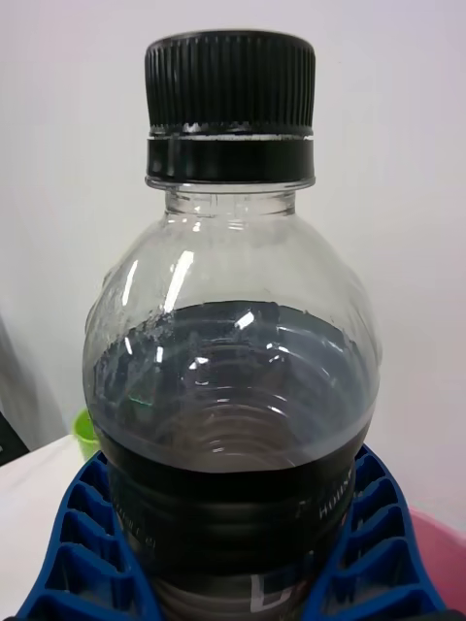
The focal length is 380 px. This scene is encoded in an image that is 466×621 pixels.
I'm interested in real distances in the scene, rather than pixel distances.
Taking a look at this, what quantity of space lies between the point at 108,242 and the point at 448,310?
600mm

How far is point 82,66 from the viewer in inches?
25.06

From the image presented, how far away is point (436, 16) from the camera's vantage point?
0.262 m

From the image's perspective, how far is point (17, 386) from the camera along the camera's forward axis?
2007 millimetres

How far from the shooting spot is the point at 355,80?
0.314 meters

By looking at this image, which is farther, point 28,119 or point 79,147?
point 28,119

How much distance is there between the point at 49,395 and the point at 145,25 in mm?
1340

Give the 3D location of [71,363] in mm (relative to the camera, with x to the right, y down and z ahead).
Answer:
(-472, 150, 1139)

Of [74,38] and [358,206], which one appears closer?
[358,206]

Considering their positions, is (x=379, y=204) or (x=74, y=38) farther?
(x=74, y=38)

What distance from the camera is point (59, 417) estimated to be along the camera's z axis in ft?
4.817

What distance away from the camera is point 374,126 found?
311 millimetres

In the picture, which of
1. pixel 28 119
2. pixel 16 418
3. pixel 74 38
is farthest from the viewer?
pixel 16 418

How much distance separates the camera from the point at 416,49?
0.276 meters

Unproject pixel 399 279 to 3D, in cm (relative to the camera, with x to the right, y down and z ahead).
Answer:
(14.7, -2.9, 32.8)

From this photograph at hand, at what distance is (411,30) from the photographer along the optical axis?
27.5 cm

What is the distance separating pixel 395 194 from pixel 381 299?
91 mm

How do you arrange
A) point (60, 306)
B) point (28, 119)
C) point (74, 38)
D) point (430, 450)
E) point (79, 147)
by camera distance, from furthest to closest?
point (60, 306) → point (28, 119) → point (79, 147) → point (74, 38) → point (430, 450)

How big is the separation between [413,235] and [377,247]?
33 mm

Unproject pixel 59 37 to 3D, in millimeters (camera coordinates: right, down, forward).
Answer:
(-296, -484, 660)

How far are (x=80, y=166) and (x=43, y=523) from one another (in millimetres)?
656

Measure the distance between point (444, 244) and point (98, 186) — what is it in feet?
1.962

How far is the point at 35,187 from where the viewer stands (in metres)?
0.942
